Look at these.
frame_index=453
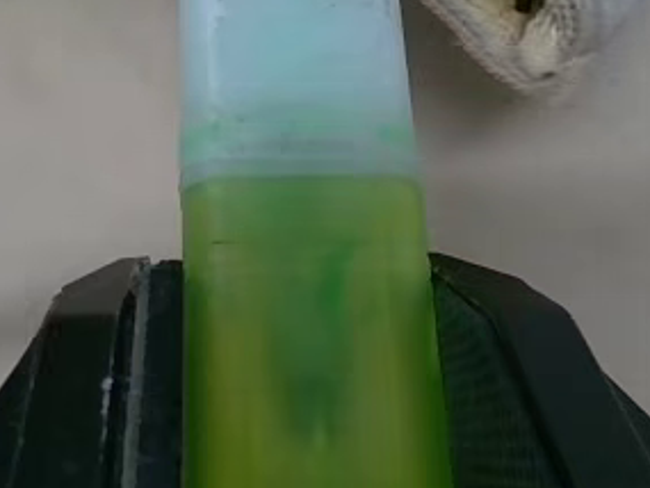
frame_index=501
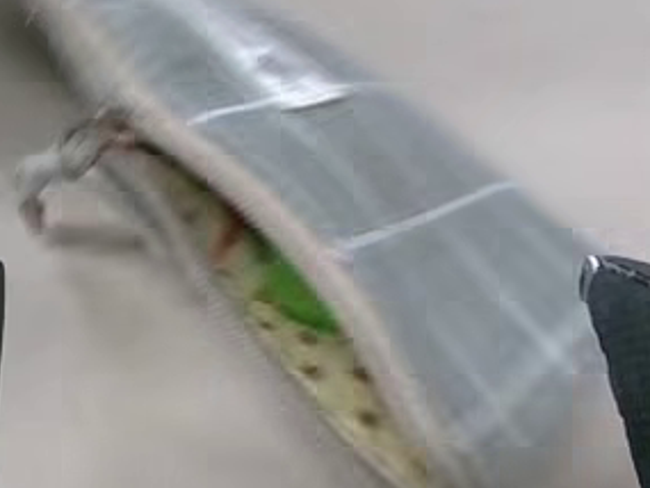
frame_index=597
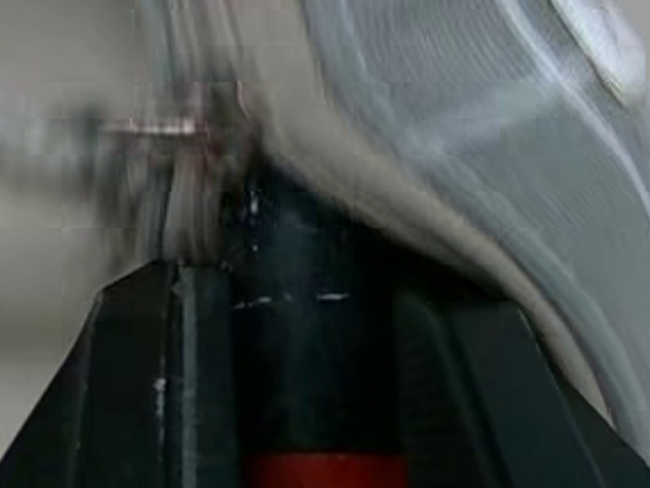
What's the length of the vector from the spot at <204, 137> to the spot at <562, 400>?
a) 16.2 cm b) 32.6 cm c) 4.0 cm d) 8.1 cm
c
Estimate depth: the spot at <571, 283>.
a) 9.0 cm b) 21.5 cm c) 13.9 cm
a
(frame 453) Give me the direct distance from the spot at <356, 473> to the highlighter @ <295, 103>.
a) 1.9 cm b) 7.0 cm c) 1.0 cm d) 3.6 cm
d
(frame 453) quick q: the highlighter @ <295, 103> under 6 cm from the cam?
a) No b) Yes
a
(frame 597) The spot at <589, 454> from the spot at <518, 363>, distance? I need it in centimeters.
0.9 cm
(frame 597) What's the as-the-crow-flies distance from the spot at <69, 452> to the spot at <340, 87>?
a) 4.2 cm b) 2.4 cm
a
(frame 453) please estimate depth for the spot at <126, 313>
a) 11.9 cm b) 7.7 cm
b
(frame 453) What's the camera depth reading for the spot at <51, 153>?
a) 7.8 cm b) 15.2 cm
b
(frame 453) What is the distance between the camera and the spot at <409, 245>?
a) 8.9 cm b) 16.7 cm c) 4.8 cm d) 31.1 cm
a
